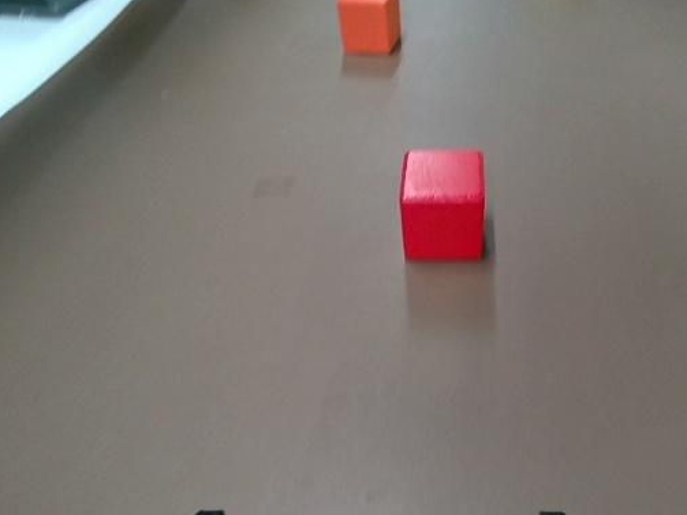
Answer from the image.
Wider than 2 centimetres? I mean the red block at (x=441, y=181). Write 1 for yes and 0 for no.
=> 1
What's the depth of the red block at (x=441, y=181) in this frame?
=> The red block at (x=441, y=181) sits about 30.5 centimetres away.
